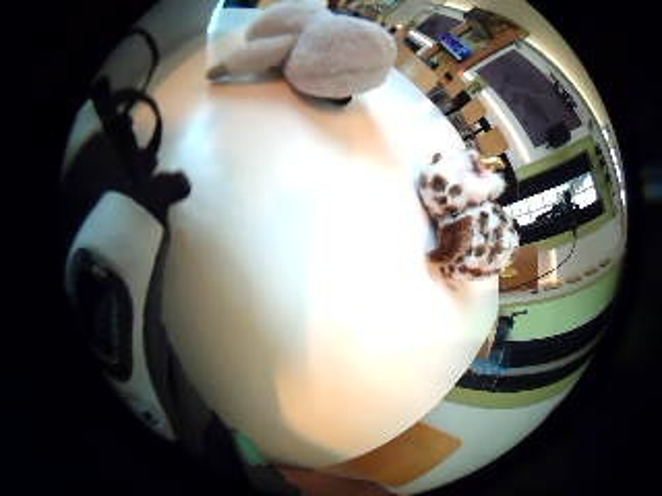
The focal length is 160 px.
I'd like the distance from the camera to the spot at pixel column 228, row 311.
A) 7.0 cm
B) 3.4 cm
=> A
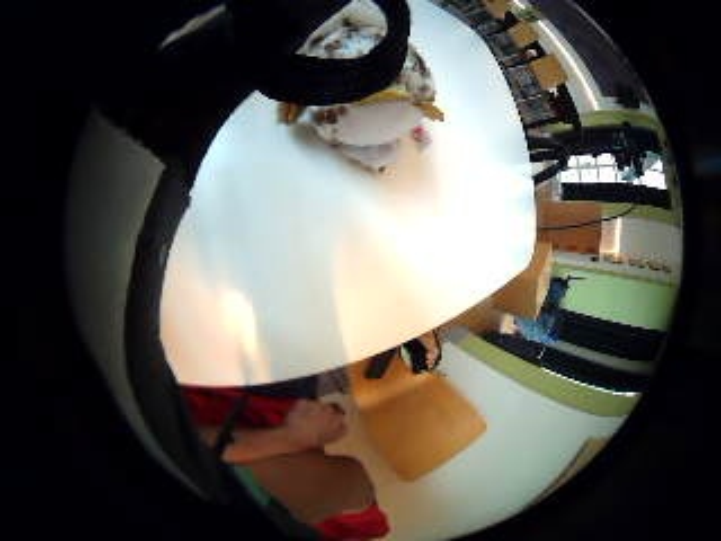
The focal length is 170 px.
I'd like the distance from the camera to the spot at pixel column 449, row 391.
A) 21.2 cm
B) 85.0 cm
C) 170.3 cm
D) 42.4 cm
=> D
